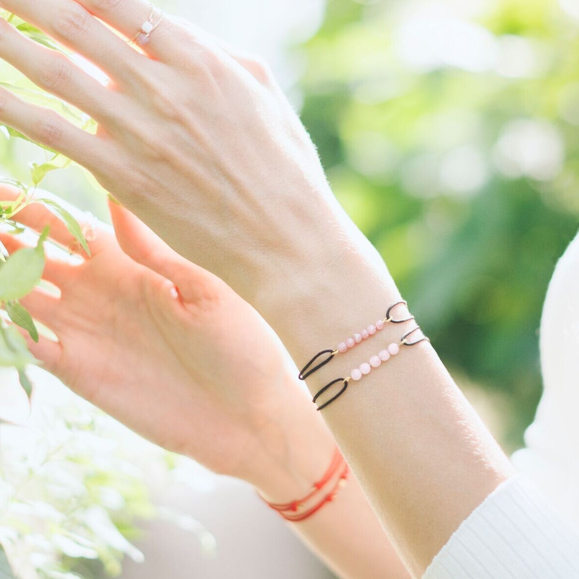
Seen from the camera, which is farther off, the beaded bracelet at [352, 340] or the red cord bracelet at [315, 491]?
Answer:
red cord bracelet
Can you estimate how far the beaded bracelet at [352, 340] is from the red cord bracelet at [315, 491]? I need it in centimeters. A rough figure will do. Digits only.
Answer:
19
